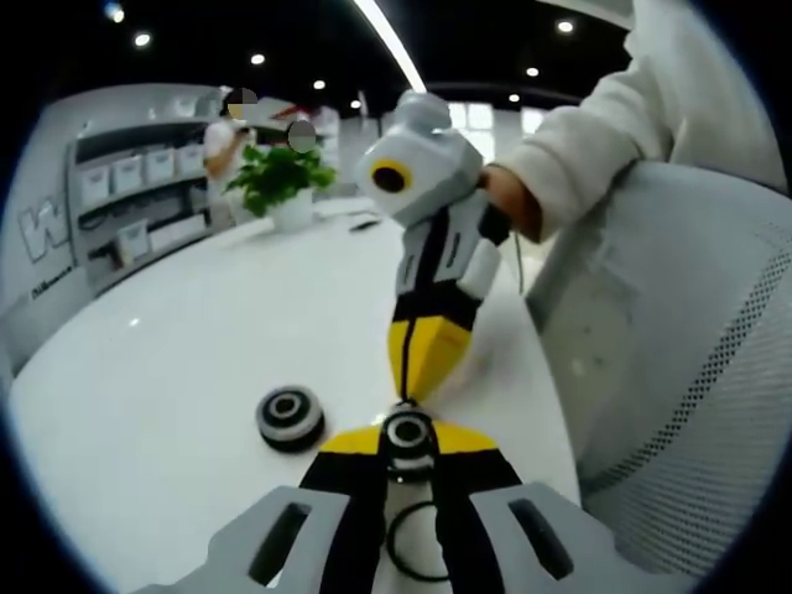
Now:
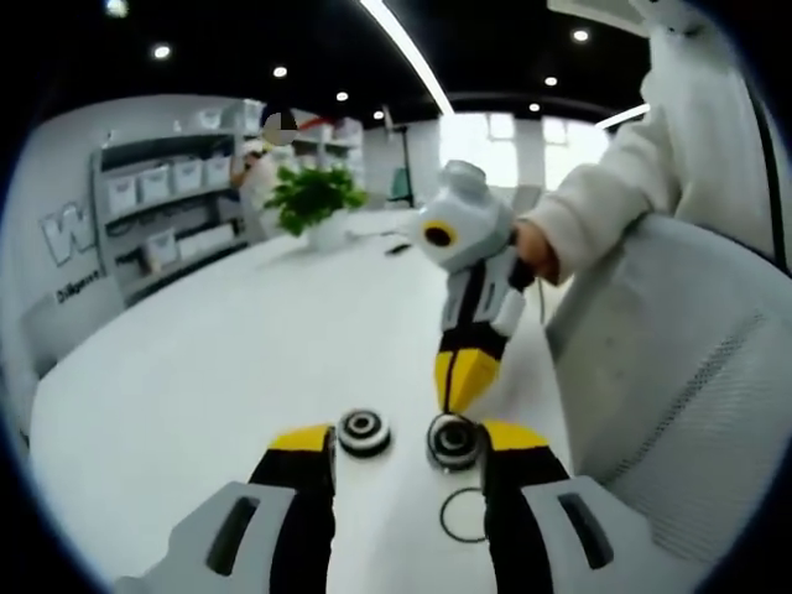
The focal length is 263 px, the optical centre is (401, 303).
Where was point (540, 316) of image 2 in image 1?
[518, 286]
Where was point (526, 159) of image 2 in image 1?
[504, 149]
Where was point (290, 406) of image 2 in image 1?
[218, 387]
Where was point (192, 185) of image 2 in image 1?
[165, 173]
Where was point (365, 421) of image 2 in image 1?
[290, 403]
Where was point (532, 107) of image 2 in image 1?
[512, 97]
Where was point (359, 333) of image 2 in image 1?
[307, 306]
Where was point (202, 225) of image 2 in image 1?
[174, 216]
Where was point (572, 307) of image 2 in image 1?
[555, 272]
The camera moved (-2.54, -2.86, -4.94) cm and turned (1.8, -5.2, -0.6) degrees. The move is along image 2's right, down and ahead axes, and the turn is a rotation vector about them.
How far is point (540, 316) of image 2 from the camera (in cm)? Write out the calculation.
Match in image 1: (518, 286)
Lens distortion: too large to triangulate
Depth by eye ≈ 35.2 cm
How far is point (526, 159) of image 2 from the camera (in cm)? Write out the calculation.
Match in image 1: (504, 149)
Lens distortion: too large to triangulate
Depth by eye ≈ 397.0 cm
